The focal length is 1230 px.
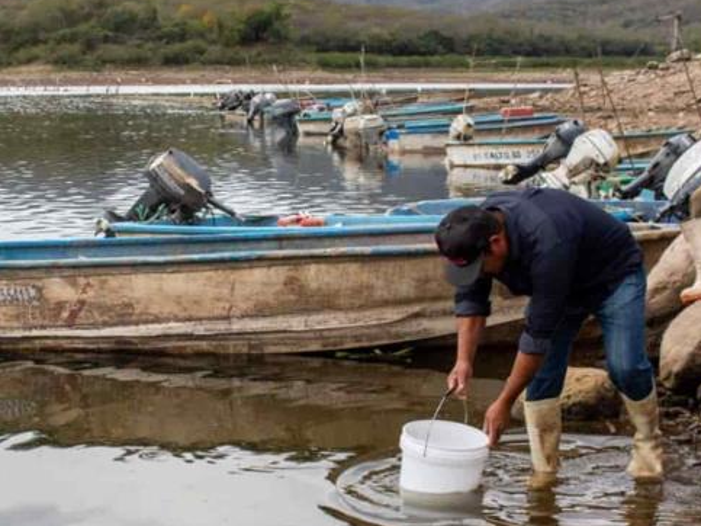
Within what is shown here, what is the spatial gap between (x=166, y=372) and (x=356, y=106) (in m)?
24.4

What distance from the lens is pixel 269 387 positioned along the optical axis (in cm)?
890

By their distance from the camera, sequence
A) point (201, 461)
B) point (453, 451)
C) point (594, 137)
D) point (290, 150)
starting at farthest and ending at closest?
point (290, 150) → point (594, 137) → point (201, 461) → point (453, 451)

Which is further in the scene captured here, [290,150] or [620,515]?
[290,150]

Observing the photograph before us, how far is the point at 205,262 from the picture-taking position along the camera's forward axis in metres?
9.46

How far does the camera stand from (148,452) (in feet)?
24.5

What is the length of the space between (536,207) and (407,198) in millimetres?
16816

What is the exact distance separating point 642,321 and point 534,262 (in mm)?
880

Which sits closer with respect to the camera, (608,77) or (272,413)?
(272,413)

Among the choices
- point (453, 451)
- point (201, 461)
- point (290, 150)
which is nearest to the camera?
point (453, 451)

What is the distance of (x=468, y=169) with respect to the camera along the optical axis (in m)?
25.4

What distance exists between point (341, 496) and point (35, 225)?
38.9 ft

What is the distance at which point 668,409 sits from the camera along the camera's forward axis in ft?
24.5

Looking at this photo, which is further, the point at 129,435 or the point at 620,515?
the point at 129,435

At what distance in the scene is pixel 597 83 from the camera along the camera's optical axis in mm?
41892

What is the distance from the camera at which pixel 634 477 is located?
20.3 feet

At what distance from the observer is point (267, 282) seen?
9.42 meters

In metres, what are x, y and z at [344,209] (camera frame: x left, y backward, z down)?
(0.10, -19.91, -0.86)

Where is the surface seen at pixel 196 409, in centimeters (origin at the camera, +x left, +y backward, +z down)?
(107, -847, 101)

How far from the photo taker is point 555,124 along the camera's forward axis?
27518mm

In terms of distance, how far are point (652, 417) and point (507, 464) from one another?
89 centimetres

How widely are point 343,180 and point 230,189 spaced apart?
10.2 feet

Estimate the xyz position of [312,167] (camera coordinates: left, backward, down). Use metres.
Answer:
(0.86, -27.99, -2.16)
